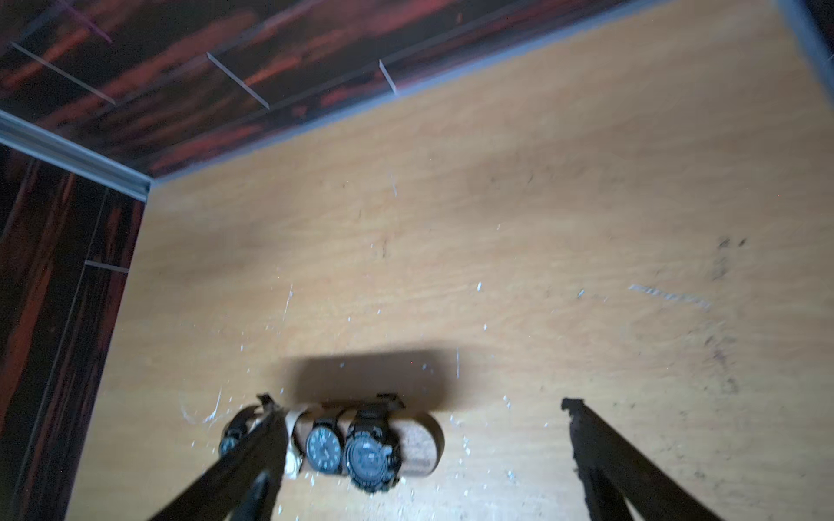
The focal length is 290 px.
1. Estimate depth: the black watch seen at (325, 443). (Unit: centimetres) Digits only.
27.5
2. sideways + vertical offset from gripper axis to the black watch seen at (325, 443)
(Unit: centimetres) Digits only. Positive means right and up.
[-9.2, -18.2]
